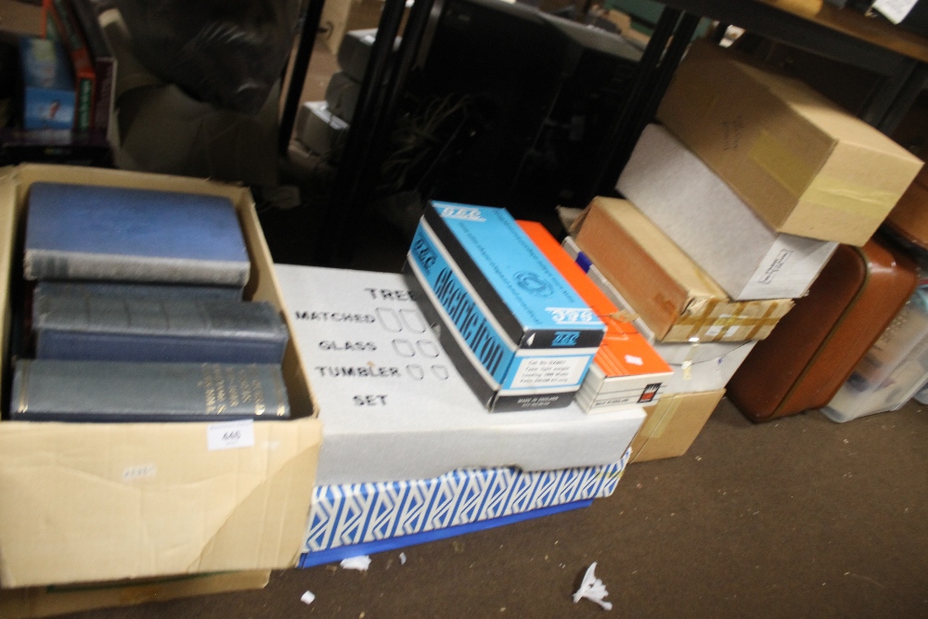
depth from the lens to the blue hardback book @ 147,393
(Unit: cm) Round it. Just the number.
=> 73
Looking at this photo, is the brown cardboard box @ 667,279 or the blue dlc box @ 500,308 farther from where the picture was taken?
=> brown cardboard box
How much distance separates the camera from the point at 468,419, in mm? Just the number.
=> 907
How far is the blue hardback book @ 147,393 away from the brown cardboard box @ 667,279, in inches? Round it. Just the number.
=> 25
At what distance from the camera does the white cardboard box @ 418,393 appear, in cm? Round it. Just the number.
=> 92
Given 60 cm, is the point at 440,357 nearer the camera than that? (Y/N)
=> N
